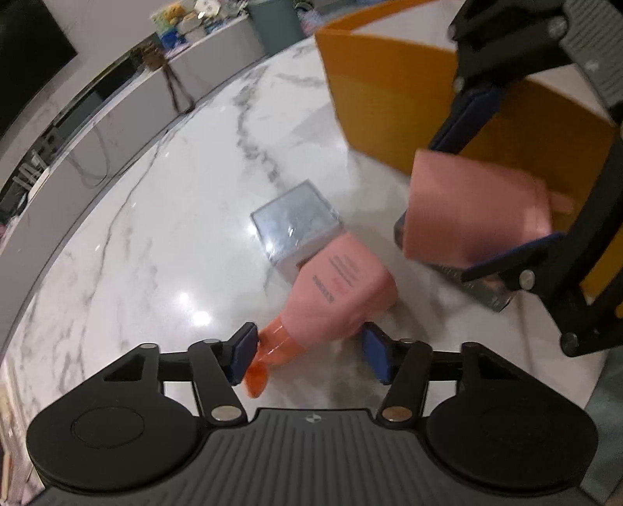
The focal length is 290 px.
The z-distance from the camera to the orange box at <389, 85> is 15.8 cm.
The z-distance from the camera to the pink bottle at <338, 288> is 14.8 cm.
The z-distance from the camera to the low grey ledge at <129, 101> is 109.1 cm.
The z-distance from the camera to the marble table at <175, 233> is 26.7 cm.
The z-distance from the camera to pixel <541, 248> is 7.4 cm.
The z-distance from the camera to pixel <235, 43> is 128.4 cm.
